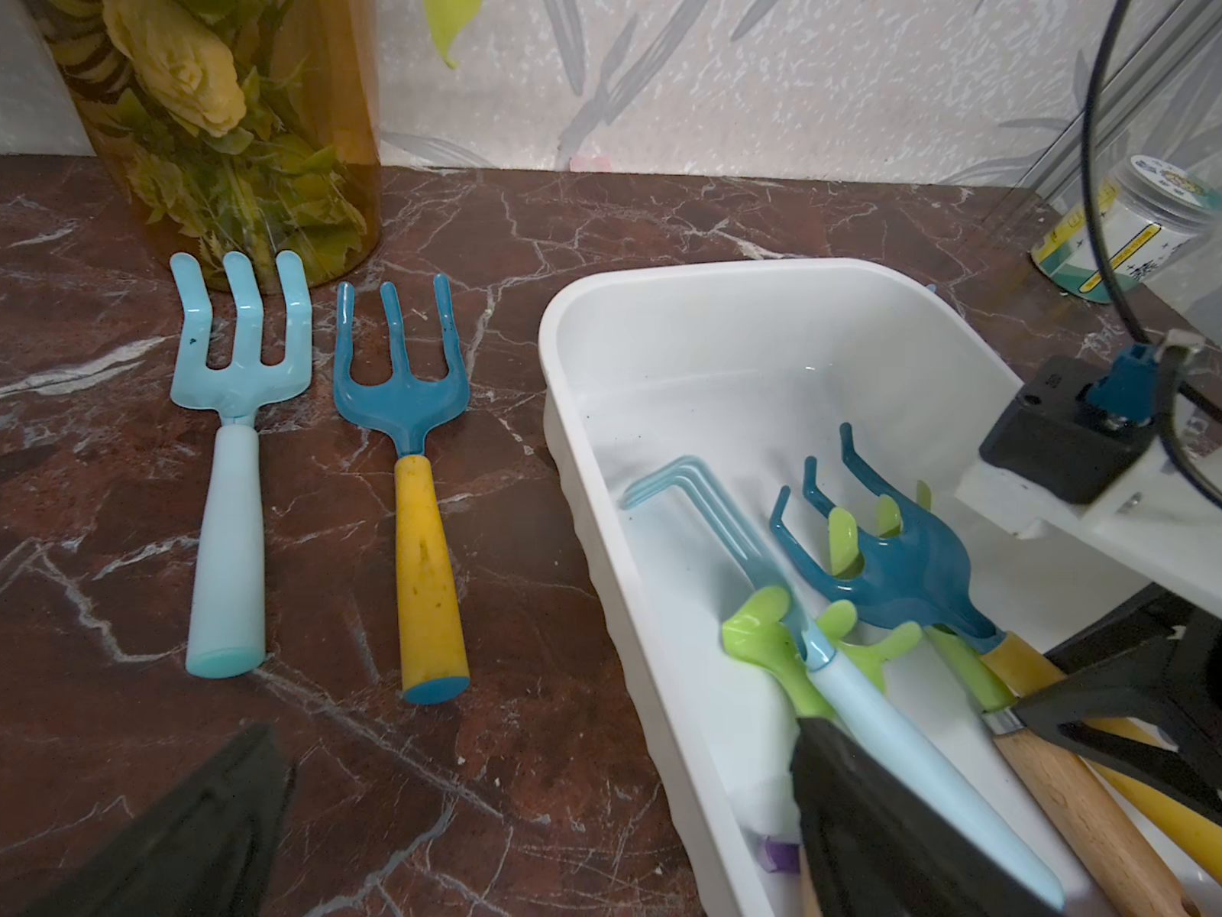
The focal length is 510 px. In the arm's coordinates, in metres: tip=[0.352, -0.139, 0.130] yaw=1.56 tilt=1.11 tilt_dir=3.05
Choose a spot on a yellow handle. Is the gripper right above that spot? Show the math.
Yellow handle: pixel (434, 657)
Spot straight below the gripper: (483, 803)
Gap right in the image: about -0.022 m
Gap up in the image: about 0.041 m
Image right, in the arm's axes = (cos(yaw), sin(yaw)) = (cos(1.56), sin(1.56)) = (0.011, 1.000)
Image up, in the arm's axes = (-sin(yaw), cos(yaw)) = (-1.000, 0.011)
Move = gap right * image right + gap up * image up = -0.022 * (0.011, 1.000) + 0.041 * (-1.000, 0.011) = (-0.041, -0.022) m
Goal = tip + move = (0.352, -0.139) + (-0.041, -0.022) = (0.311, -0.161) m
Distance to move = sqrt((-0.041)^2 + (-0.022)^2) = 0.047 m
Lined up (within 0.02 m)? 0.047 >= 0.02, so no
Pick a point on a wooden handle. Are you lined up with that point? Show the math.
Wooden handle: pixel (1126, 867)
Spot straight below the gripper: (483, 803)
Gap right in the image: about 0.251 m
Gap up in the image: about -0.020 m
Image right, in the arm's axes = (cos(yaw), sin(yaw)) = (cos(1.56), sin(1.56)) = (0.011, 1.000)
Image up, in the arm's axes = (-sin(yaw), cos(yaw)) = (-1.000, 0.011)
Move = gap right * image right + gap up * image up = 0.251 * (0.011, 1.000) + (-0.020) * (-1.000, 0.011) = (0.023, 0.251) m
Goal = tip + move = (0.352, -0.139) + (0.023, 0.251) = (0.375, 0.112) m
Distance to move = sqrt(0.023^2 + 0.251^2) = 0.252 m
Lined up (within 0.02 m)? 0.252 >= 0.02, so no
